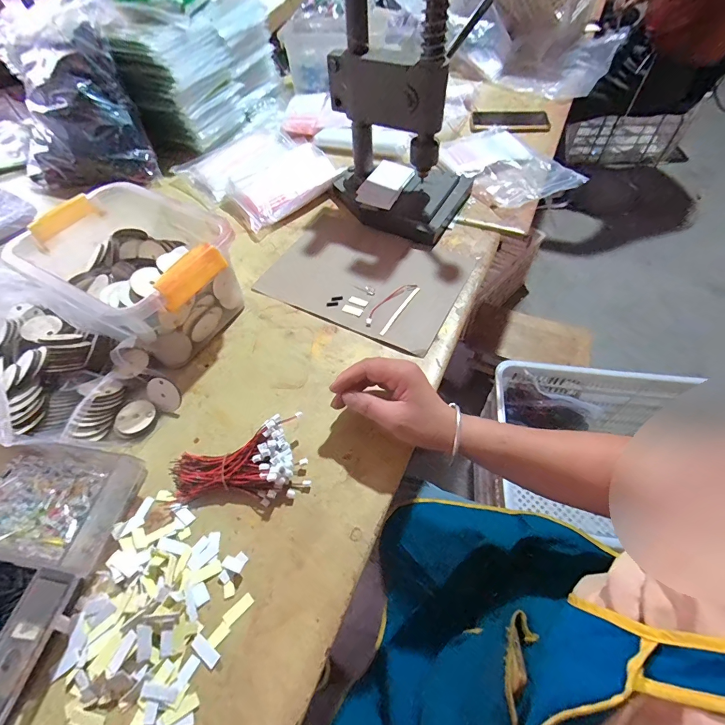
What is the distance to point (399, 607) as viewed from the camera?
577 mm

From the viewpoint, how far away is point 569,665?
291 millimetres

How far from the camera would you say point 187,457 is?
411 millimetres

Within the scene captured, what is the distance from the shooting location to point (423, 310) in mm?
530

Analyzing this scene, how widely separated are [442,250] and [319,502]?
0.42m

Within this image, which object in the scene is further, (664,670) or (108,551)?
(108,551)

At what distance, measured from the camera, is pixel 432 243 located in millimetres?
611

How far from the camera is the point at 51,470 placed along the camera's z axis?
0.42 metres

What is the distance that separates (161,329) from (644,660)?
1.627 ft

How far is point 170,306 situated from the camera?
412 mm

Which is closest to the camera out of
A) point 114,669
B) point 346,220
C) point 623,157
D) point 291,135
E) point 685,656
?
point 685,656

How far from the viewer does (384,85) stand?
0.54m

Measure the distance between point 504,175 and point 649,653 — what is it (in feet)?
2.33

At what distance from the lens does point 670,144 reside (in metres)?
2.03

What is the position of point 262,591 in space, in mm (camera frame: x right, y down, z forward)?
(-92, 209, 349)

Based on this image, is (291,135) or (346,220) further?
(291,135)

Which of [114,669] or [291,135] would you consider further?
[291,135]

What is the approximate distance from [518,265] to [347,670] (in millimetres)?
1443

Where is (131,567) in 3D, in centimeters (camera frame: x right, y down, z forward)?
(-20.8, 18.5, 34.4)

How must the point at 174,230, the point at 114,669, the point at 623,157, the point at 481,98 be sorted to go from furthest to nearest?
the point at 623,157
the point at 481,98
the point at 174,230
the point at 114,669

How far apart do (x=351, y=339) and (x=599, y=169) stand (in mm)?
2524

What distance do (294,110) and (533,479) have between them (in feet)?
3.04

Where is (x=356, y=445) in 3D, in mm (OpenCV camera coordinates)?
(-7, 92, 424)
